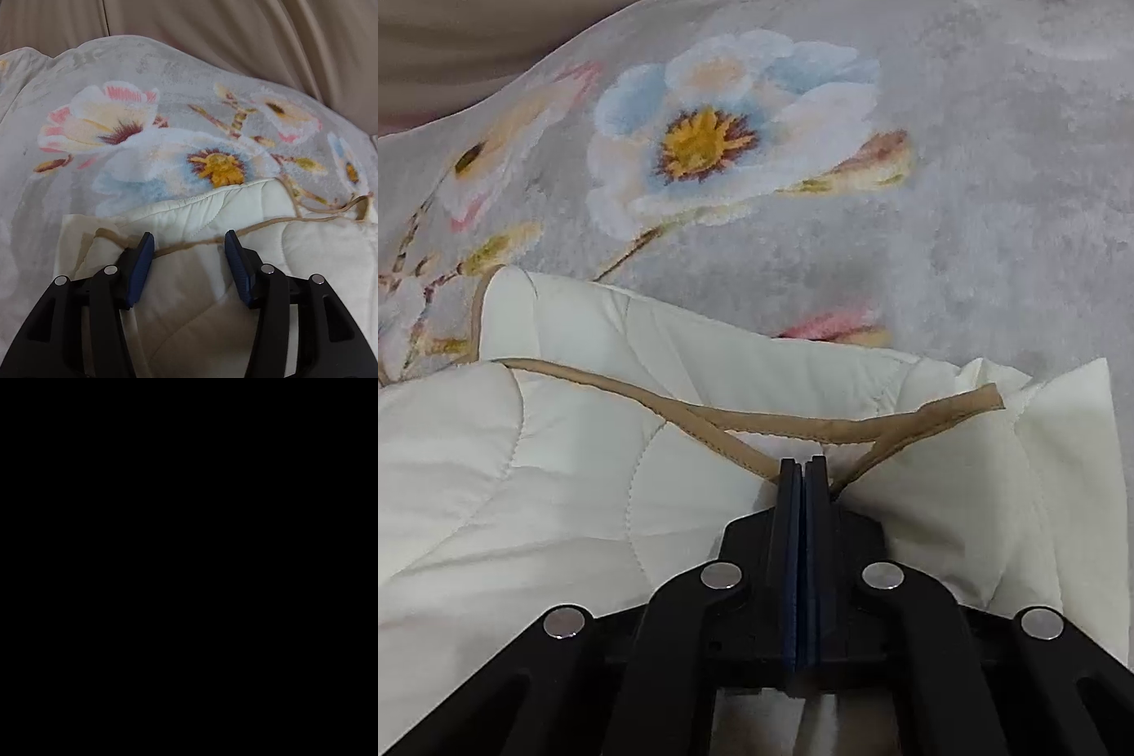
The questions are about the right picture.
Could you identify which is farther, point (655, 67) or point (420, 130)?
point (420, 130)

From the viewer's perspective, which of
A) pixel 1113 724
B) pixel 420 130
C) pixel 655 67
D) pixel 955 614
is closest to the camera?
pixel 1113 724

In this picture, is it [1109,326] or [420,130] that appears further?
[420,130]

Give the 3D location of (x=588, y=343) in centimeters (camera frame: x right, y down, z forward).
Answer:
(-5.9, -1.2, 17.0)

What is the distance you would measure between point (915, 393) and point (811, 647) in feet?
0.261

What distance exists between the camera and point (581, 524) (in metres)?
0.140

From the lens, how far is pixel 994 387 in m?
0.118

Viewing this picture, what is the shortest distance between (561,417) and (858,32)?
0.257m

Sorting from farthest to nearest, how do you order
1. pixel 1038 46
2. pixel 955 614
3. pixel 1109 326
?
pixel 1038 46
pixel 1109 326
pixel 955 614

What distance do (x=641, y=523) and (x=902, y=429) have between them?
7.7 cm

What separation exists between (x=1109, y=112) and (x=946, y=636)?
0.743 feet

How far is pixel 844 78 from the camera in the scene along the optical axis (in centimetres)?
22.6

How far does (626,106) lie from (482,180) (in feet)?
0.421

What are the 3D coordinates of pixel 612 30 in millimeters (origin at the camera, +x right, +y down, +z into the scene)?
(-130, -288, 337)

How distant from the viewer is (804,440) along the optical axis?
13.7 centimetres

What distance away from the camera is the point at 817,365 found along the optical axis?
0.146 meters

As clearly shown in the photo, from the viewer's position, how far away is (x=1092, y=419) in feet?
0.345

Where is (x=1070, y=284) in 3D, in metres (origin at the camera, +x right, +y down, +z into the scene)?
(0.102, -0.030, 0.138)

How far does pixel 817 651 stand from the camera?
0.071m

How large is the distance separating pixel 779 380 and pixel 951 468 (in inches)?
2.24

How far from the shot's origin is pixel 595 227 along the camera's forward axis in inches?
9.69

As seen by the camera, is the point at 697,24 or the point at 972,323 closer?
the point at 972,323

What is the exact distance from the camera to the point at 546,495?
0.480 ft
